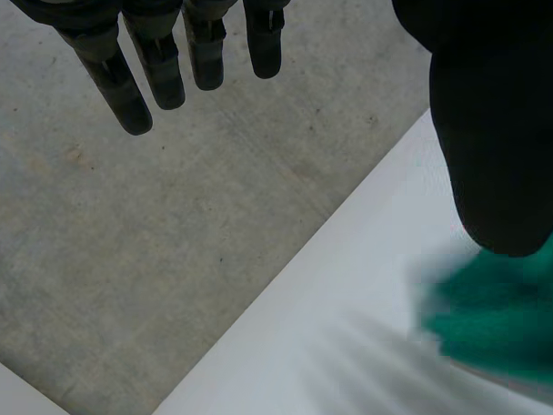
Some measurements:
Compare the depth of the point at x=447, y=326 and the point at x=277, y=205; which is closer to the camera?
1) the point at x=277, y=205
2) the point at x=447, y=326
=> 2) the point at x=447, y=326
Less than 100 centimetres from the camera: is that where the point at x=25, y=308 is?
1) No
2) Yes
=> 2) Yes
Compute the depth of the point at x=68, y=329 in camera coordinates.
1) 6.3 centimetres
2) 28.4 centimetres
3) 60.1 centimetres
4) 13.4 centimetres
=> 3) 60.1 centimetres
How much farther into the scene does the point at x=332, y=189 lie than the point at x=440, y=278?
1) 24.3 centimetres
2) 40.0 centimetres
3) 108.9 centimetres
4) 66.0 centimetres
=> 2) 40.0 centimetres
Give the 3D distance separating the point at x=25, y=308 and the point at x=257, y=216.
1) 190.1 centimetres
2) 115.2 centimetres
3) 69.7 centimetres
4) 42.2 centimetres
=> 4) 42.2 centimetres
dist the point at x=447, y=326 to the point at x=440, y=278?
1) 12.9 centimetres
2) 5.9 centimetres
3) 8.7 centimetres
4) 19.2 centimetres
=> 2) 5.9 centimetres
Distance of the point at x=257, y=216 from the lens?
1) 23.9 centimetres
2) 68.7 centimetres
3) 116.3 centimetres
4) 40.5 centimetres
=> 2) 68.7 centimetres
